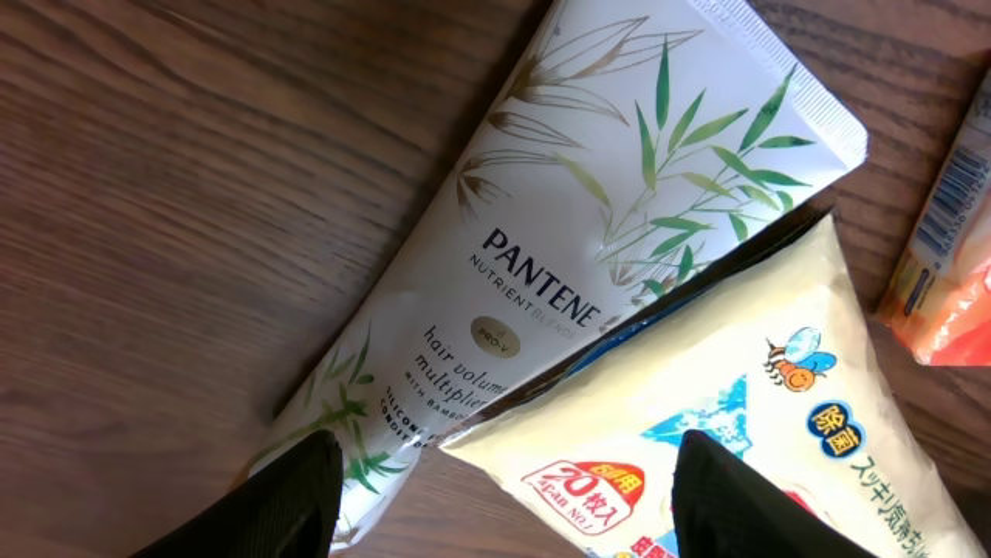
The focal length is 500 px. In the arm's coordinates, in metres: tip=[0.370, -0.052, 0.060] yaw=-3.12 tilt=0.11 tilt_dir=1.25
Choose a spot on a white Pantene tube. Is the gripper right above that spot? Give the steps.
White Pantene tube: at (661, 134)
Where the gripper would land: (497, 365)
Error right in the image ≈ 0.033 m
Error up in the image ≈ 0.049 m
Image right, in the arm's axes = (cos(yaw), sin(yaw)) = (cos(-3.12), sin(-3.12)) = (-1.000, -0.022)
Image up, in the arm's axes = (-sin(yaw), cos(yaw)) = (0.022, -1.000)
Move = error right × image right + error up × image up = 0.033 × (-1.000, -0.022) + 0.049 × (0.022, -1.000) = (-0.032, -0.050) m
Target = tip + move = (0.370, -0.052) + (-0.032, -0.050) = (0.338, -0.102) m
Length of the move = √((-0.032)² + (-0.050)²) = 0.059 m
Lined up (within 0.02 m)? 0.059 ≥ 0.02, so no
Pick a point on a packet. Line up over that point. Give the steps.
Packet: at (937, 299)
Where the gripper would land: (497, 365)
Error right in the image ≈ 0.110 m
Error up in the image ≈ 0.010 m
Image right, in the arm's axes = (cos(yaw), sin(yaw)) = (cos(-3.12), sin(-3.12)) = (-1.000, -0.022)
Image up, in the arm's axes = (-sin(yaw), cos(yaw)) = (0.022, -1.000)
Move = error right × image right + error up × image up = 0.110 × (-1.000, -0.022) + 0.010 × (0.022, -1.000) = (-0.110, -0.012) m
Target = tip + move = (0.370, -0.052) + (-0.110, -0.012) = (0.260, -0.064) m
Length of the move = √((-0.110)² + (-0.012)²) = 0.111 m
Already lined up (within 0.02 m)? 0.111 ≥ 0.02, so no
